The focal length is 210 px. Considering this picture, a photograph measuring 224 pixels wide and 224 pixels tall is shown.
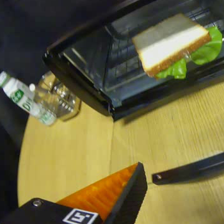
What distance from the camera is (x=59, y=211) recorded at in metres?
0.090

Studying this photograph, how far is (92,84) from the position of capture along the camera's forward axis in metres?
0.307

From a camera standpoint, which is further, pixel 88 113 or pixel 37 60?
pixel 37 60

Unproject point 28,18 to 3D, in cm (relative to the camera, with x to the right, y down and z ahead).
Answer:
(-37.1, -38.3, 71.5)

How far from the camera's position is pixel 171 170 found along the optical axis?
257mm

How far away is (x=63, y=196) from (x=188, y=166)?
10.19 inches

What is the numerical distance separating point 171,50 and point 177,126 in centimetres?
12.9

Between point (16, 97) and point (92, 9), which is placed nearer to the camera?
point (16, 97)

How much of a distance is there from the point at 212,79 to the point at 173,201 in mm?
210

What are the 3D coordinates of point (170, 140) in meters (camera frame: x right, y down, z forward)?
(0.083, 0.049, 0.297)

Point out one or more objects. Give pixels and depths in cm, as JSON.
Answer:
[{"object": "toaster oven", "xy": [164, 35], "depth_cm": 29.5}]

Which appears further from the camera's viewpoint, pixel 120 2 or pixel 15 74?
pixel 15 74

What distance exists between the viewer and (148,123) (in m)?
0.336

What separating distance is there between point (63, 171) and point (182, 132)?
254mm

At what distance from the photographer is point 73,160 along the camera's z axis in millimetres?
399

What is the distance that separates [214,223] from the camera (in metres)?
0.203

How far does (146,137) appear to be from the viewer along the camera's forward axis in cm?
32.4

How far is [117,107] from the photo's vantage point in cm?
34.7
